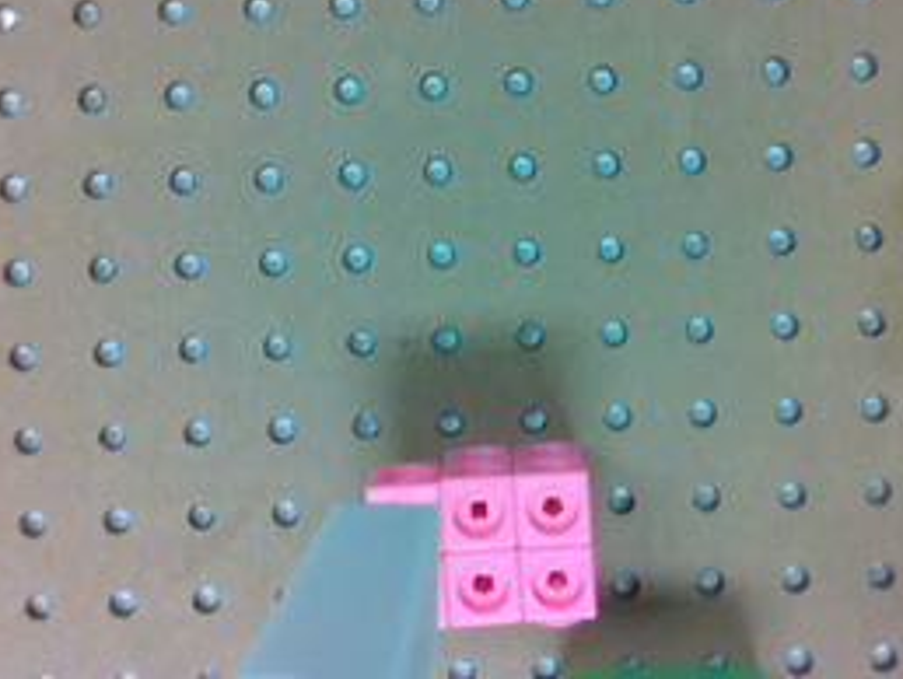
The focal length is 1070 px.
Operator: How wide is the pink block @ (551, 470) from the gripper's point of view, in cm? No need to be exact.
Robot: 2 cm
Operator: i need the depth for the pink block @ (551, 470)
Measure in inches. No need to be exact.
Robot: 11 in
